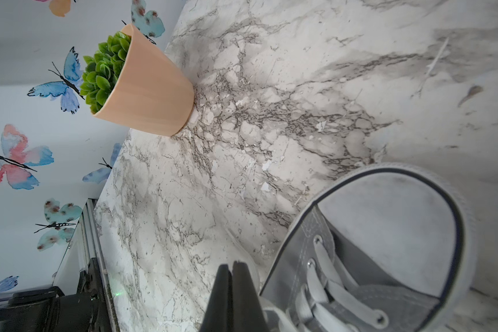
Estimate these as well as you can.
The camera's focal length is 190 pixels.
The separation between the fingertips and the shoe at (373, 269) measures 8.2 centimetres.
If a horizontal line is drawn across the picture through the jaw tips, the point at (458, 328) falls below it.
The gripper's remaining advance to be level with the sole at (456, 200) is 2.0 centimetres.
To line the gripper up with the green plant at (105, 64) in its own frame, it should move 17.9 centimetres left and 8.6 centimetres up.
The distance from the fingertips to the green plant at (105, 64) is 31.8 centimetres.
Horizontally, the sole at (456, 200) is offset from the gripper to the right.
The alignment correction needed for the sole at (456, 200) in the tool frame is 11.6 centimetres right and 2.9 centimetres up.
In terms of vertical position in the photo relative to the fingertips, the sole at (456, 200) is further up.
